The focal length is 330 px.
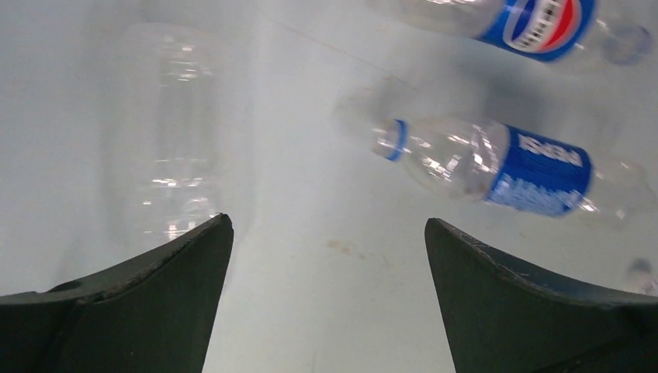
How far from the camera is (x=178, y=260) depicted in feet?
0.355

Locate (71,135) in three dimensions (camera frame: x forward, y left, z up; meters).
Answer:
(0.230, 0.181, 0.036)

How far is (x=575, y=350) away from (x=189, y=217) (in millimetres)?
245

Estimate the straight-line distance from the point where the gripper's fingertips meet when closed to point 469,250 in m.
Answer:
0.064

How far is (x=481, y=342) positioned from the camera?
0.317 feet

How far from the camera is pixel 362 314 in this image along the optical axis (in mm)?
289

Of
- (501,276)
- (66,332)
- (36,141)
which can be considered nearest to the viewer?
(66,332)

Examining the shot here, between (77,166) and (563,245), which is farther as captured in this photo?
(563,245)

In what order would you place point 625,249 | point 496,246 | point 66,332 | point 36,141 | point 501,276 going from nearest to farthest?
1. point 66,332
2. point 501,276
3. point 36,141
4. point 496,246
5. point 625,249

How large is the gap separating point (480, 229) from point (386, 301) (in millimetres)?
107

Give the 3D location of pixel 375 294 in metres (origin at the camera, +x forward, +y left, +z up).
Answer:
(0.289, -0.039, -0.093)

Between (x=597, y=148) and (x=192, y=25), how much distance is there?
1.221 ft

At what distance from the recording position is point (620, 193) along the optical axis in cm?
27.1

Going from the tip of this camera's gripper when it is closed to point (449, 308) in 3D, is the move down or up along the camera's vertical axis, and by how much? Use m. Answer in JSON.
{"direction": "down", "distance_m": 0.026}

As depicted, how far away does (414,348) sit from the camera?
0.303m

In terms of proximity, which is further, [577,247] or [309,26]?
[577,247]

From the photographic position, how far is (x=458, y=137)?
0.792 ft

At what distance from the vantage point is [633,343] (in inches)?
2.03

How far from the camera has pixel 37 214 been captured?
0.232 m

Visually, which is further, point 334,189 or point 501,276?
point 334,189

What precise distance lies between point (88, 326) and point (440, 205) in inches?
10.51

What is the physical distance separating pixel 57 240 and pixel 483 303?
0.913ft

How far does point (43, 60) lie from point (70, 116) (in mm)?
39

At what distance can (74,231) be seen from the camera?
237 millimetres

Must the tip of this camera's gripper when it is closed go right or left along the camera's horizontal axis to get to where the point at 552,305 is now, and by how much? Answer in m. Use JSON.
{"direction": "right", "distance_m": 0.046}

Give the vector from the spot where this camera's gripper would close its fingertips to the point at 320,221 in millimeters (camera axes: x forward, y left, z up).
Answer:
(123, 7, -10)

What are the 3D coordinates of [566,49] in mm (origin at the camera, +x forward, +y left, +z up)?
(254, -180, 106)
